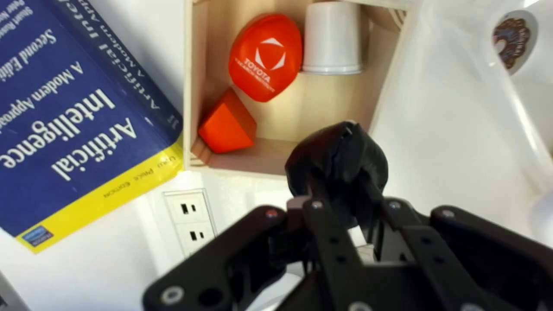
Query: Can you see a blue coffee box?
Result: No
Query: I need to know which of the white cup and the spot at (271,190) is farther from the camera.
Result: The spot at (271,190)
